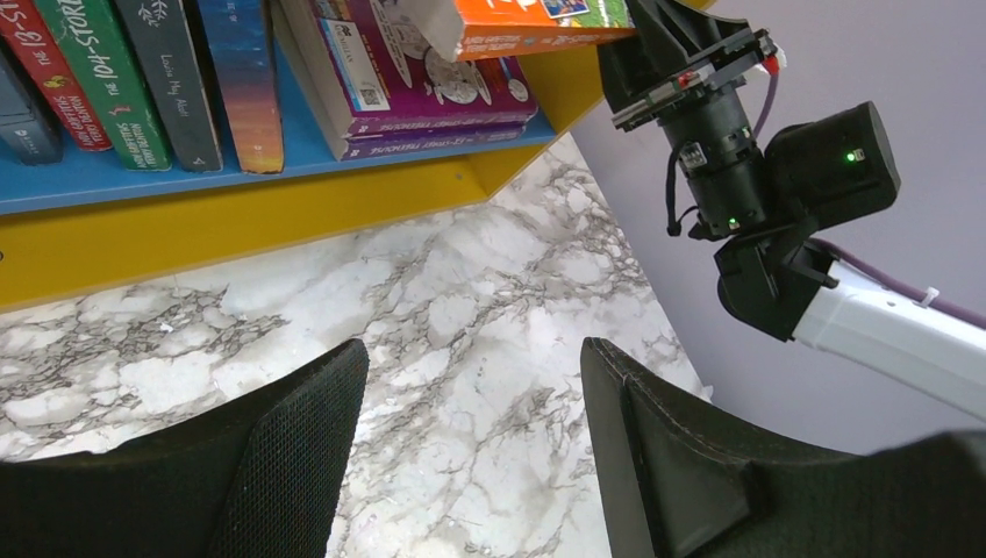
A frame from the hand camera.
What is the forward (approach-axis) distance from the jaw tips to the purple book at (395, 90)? 25.7 centimeters
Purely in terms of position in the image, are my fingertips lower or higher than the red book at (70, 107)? lower
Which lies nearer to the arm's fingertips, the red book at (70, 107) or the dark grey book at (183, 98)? the dark grey book
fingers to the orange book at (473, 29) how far 17.9 centimeters
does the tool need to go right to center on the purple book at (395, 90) nope
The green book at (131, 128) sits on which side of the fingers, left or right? left
